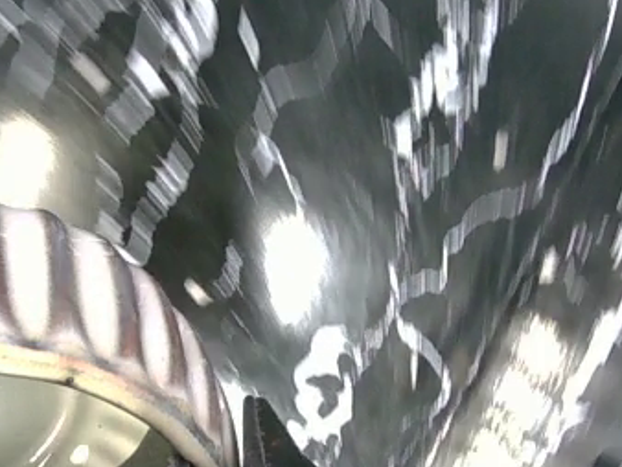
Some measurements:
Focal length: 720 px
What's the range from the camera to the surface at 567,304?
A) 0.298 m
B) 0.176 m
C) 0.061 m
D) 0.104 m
A) 0.298 m
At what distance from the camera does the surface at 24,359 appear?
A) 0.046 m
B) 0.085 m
B) 0.085 m
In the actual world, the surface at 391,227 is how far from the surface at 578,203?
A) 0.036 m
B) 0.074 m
B) 0.074 m
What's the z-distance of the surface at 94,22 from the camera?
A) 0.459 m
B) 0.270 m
B) 0.270 m
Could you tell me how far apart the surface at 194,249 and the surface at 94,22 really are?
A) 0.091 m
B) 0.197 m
A) 0.091 m
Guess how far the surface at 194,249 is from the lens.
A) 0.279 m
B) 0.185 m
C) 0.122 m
A) 0.279 m
